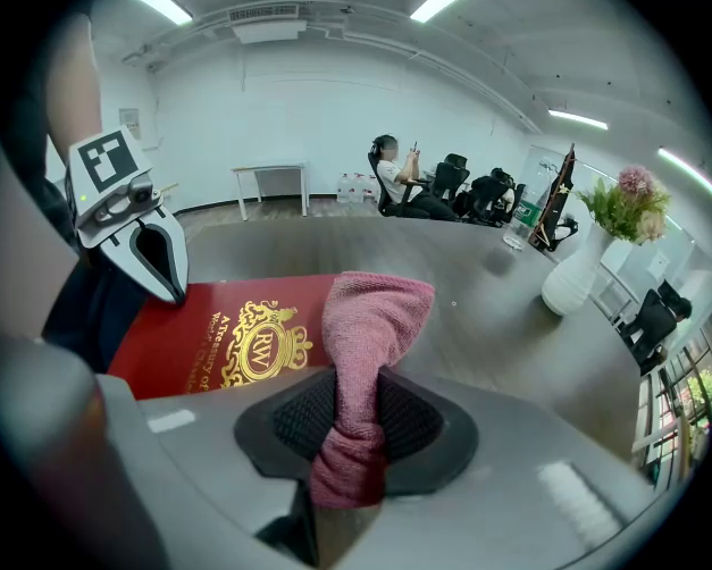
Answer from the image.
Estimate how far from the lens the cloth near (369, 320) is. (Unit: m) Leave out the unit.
0.11
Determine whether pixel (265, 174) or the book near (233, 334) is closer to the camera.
book near (233, 334)
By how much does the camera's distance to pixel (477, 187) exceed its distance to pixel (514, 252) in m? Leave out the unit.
1.74
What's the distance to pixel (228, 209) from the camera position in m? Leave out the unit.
2.43
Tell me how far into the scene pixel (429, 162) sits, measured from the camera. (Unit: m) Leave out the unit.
2.70
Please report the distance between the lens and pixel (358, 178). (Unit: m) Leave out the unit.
2.73
